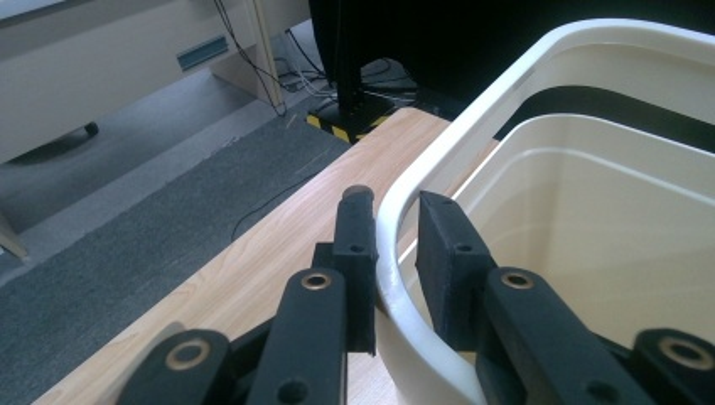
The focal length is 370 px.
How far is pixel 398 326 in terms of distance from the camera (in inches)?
3.01

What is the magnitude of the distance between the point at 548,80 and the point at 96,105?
1.428 metres

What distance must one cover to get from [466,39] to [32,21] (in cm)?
131.3

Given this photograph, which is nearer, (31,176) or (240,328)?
(240,328)

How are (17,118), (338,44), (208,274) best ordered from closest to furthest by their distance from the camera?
(208,274) → (17,118) → (338,44)

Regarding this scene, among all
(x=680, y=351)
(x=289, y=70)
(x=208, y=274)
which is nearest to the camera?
(x=680, y=351)

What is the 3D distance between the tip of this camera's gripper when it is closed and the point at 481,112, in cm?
6.4

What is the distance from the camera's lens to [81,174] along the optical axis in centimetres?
150.0

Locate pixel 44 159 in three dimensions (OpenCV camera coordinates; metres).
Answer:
(-1.358, -0.186, 1.571)

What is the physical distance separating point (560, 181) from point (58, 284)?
146.1 centimetres

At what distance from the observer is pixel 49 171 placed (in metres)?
1.522

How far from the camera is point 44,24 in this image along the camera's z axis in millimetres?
1006

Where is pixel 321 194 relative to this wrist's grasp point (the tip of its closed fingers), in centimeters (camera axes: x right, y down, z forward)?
(-6.7, -1.9, 45.7)

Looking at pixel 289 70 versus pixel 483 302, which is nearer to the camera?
pixel 483 302

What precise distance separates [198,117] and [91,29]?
0.657 meters

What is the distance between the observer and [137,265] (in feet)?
3.932

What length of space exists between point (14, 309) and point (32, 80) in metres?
0.690

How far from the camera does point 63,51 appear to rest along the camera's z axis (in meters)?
1.066

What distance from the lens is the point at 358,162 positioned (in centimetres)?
61.6

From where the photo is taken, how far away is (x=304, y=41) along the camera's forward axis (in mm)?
1808

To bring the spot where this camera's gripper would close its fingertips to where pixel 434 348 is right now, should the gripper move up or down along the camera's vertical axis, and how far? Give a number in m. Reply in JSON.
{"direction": "down", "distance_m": 0.022}

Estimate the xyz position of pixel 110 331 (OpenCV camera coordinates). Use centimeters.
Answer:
(-71.8, 37.4, 105.2)

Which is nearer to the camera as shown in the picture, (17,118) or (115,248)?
(17,118)

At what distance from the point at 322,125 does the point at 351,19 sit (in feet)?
1.503

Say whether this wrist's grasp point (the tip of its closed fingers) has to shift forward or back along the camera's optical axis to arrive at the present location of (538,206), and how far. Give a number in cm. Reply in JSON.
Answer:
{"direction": "forward", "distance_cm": 11.4}

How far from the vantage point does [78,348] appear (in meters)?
1.023

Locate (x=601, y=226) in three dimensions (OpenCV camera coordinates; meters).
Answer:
(0.145, 0.015, 0.218)
